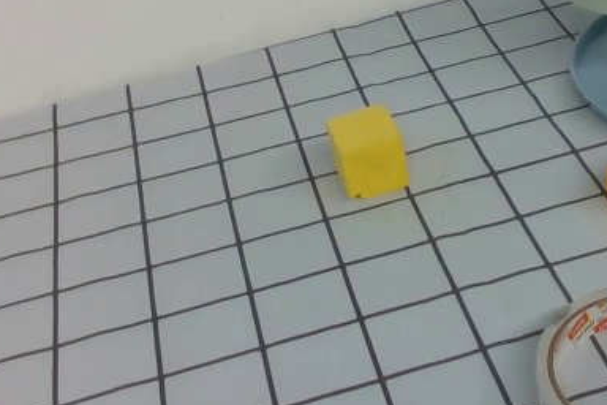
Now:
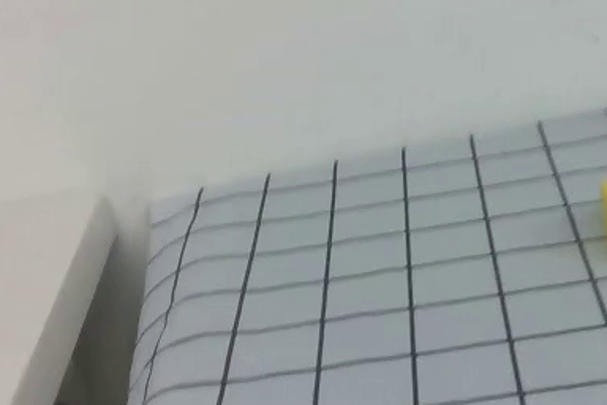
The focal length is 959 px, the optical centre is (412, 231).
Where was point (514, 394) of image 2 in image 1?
[256, 349]
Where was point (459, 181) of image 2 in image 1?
[189, 120]
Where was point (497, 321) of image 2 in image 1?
[236, 273]
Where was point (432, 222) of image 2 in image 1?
[165, 169]
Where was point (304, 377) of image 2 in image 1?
[40, 357]
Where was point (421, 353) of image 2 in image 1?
[162, 316]
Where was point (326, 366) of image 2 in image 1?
[63, 342]
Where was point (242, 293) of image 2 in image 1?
out of view
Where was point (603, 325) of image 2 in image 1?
[337, 266]
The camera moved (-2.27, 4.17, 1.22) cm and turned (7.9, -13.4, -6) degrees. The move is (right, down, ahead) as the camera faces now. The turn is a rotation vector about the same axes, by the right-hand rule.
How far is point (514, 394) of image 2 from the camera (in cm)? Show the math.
Same point in image 1: (256, 349)
Lens distortion: small
Corrected for the turn = (256, 349) rotated by (-7.9, 13.4, 6) degrees = (462, 479)
Shift in y = 479 - 394 = 85 px
Pixels from centre = 479 - 231 = 248 px
Depth = (focal length × move down - pixels from centre × move ahead) / shift = (959 × 4.17 - 248 × 1.22) / 85 = (3999.03 - 302.56) / 85 = 3696.47 / 85 = 43.5 cm
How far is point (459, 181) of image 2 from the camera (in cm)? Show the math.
Same point in image 1: (189, 120)
Lens distortion: small
Corrected for the turn = (189, 120) rotated by (-7.9, 13.4, 6) degrees = (423, 244)
Shift in y = 244 - 181 = 63 px
Pixels from centre = 244 - 231 = 13 px
Depth = (focal length × move down - pixels from centre × move ahead) / shift = (959 × 4.17 - 13 × 1.22) / 63 = (3999.03 - 15.86) / 63 = 3983.17 / 63 = 63.2 cm
